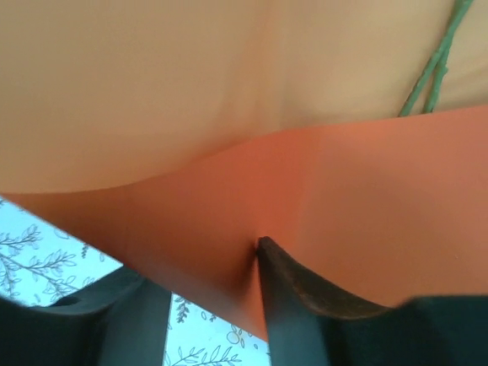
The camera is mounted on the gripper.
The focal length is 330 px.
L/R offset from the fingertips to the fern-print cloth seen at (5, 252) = 0.133 m to the left
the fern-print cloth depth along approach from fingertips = 0.026 m
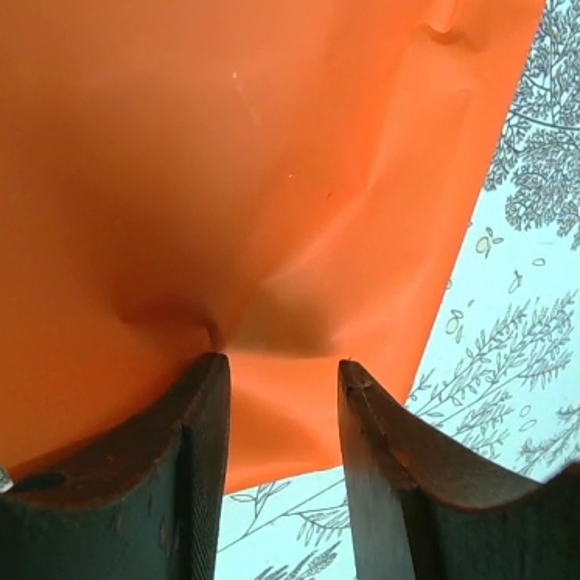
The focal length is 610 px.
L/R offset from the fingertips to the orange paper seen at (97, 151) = 0.035 m to the left
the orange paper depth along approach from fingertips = 0.012 m
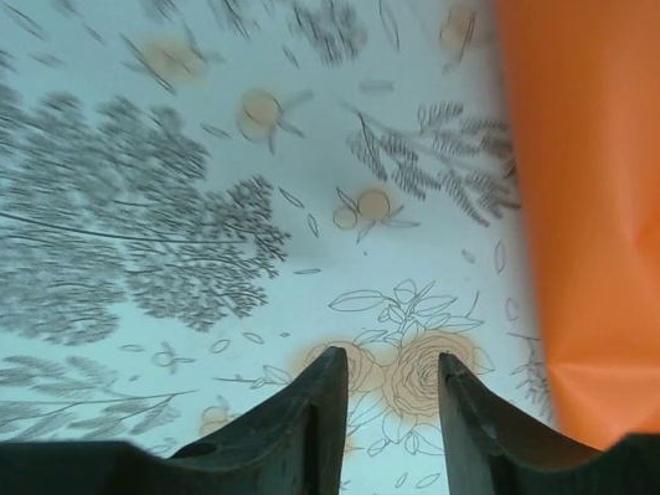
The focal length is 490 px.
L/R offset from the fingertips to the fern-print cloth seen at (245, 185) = 0.048 m to the left
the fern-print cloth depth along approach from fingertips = 0.048 m
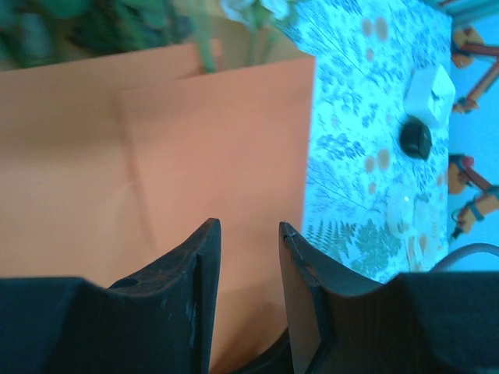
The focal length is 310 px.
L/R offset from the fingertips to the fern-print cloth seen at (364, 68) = 0.170 m to the right
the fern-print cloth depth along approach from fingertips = 0.347 m
